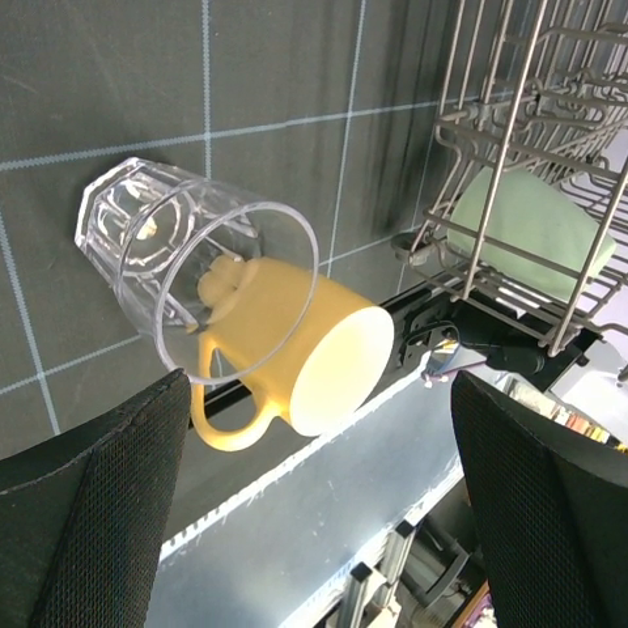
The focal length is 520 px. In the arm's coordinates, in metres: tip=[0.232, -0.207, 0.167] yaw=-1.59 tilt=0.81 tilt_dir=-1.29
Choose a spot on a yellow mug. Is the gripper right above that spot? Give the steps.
Yellow mug: at (327, 366)
Where the gripper would land: (121, 239)
Gap right in the picture ≈ 0.062 m
Gap up in the picture ≈ -0.075 m
Picture right, in the arm's axes = (cos(yaw), sin(yaw)) = (cos(-1.59), sin(-1.59)) = (-0.019, -1.000)
Picture up, in the arm's axes = (-sin(yaw), cos(yaw)) = (1.000, -0.019)
Move = gap right × picture right + gap up × picture up = 0.062 × (-0.019, -1.000) + (-0.075) × (1.000, -0.019) = (-0.076, -0.061) m
New position = tip + move = (0.232, -0.207) + (-0.076, -0.061) = (0.156, -0.268) m
Length of the move = √((-0.076)² + (-0.061)²) = 0.097 m
Lined up (within 0.02 m)? 0.097 ≥ 0.02, so no
